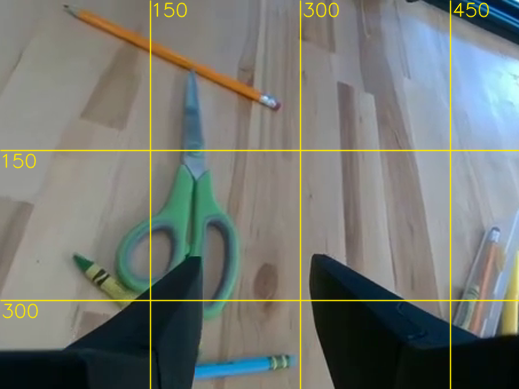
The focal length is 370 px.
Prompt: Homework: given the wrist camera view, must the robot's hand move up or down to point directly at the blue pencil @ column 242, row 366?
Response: down

